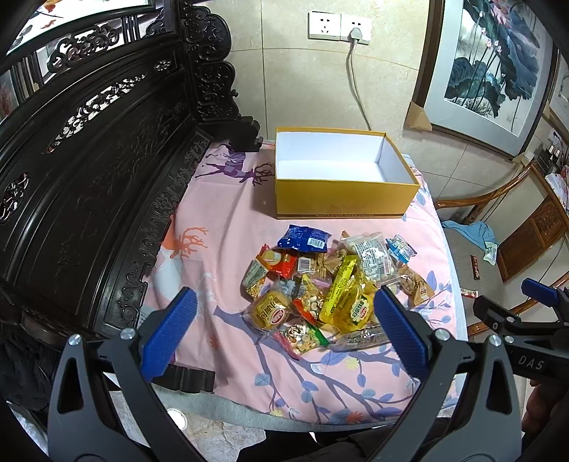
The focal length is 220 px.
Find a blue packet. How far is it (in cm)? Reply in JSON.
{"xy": [299, 238], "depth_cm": 40.5}
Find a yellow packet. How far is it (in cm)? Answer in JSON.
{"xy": [344, 272], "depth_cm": 37.0}
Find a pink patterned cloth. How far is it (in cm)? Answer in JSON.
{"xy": [222, 222], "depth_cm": 50.8}
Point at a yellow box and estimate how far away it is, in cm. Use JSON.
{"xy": [329, 172], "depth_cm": 60.8}
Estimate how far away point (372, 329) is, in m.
0.314
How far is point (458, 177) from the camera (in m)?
0.735
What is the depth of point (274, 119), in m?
0.666
